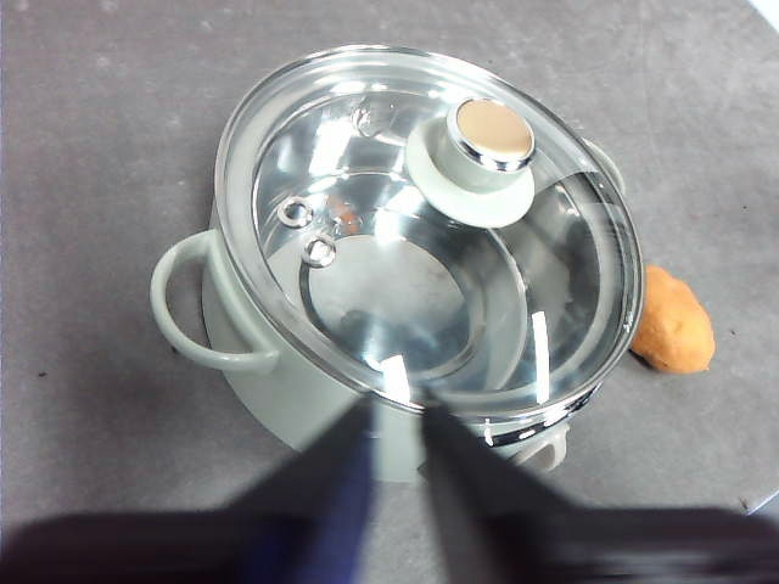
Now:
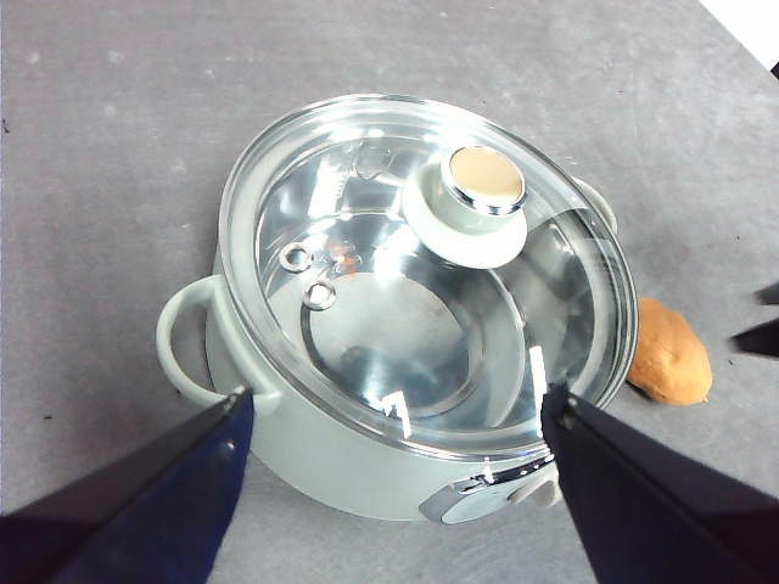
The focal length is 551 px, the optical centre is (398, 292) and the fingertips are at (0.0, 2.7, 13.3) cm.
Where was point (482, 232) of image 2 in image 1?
[489, 190]
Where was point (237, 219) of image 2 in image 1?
[234, 171]
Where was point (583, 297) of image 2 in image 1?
[588, 263]
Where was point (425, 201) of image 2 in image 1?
[430, 157]
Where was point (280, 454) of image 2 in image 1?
[278, 415]
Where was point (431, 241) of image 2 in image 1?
[435, 199]
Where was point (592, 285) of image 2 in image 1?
[598, 250]
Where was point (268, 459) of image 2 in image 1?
[266, 419]
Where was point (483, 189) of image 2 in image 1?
[490, 144]
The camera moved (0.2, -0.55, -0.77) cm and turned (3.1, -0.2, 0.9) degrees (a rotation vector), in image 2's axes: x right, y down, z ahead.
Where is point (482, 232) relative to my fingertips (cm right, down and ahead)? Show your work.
In image 1: (489, 190)
Lens distortion: small
Without the rotation = (489, 190) rotated by (-3.1, 0.2, -0.9) degrees = (489, 219)
Disparity in y = 219 − 232 = -13 px
Pixels from centre = 219 − 292 = -73 px
Depth = (focal length × move down − pixels from centre × move ahead) ÷ disparity = (551 × (-0.55) − (-73) × (-0.77)) ÷ (-13) = (-303.05 − 56.21) ÷ (-13) = -359.26 ÷ (-13) = 27.6 cm
Right of the camera = (x − centre x) × depth ÷ focal length = (482 − 398) × 27.6 ÷ 551 = 4.2 cm
Down from the camera = (y − centre y) × depth ÷ focal length = (232 − 292) × 27.6 ÷ 551 = -3.0 cm
Offset = (right, down, depth) − fingertips = (4.2, -3.0, 27.6) − (0.0, 2.7, 13.3) = (4.2, -5.7, 14.3) cm
If I closed now, would that point be between the fingertips? no
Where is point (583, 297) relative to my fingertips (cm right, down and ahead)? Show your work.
In image 1: (588, 263)
Lens distortion: small
Without the rotation = (588, 263) rotated by (-3.1, 0.2, -0.9) degrees = (590, 290)
Disparity in x = 590 − 583 = 7 px, too small to triangulate
Estimated depth ≈ 35.5 cm
Right of the camera = (x − centre x) × depth ÷ focal length = (583 − 398) × 35.5 ÷ 551 = 11.9 cm
Down from the camera = (y − centre y) × depth ÷ focal length = (297 − 292) × 35.5 ÷ 551 = 0.3 cm
Offset = (right, down, depth) − fingertips = (11.9, 0.3, 35.5) − (0.0, 2.7, 13.3) = (11.9, -2.4, 22.2) cm
If I closed now, would that point be between the fingertips? no
